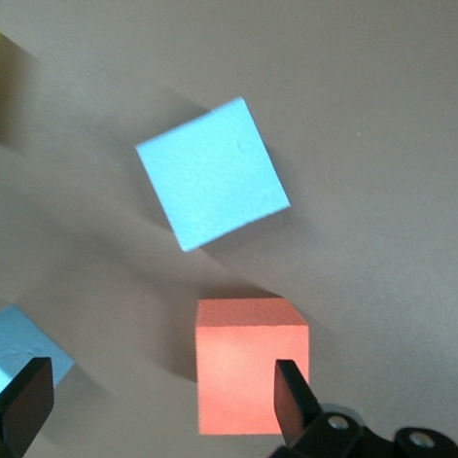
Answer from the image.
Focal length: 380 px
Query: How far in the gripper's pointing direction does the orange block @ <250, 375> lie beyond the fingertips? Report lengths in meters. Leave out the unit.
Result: 0.037
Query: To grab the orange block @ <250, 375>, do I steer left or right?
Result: right
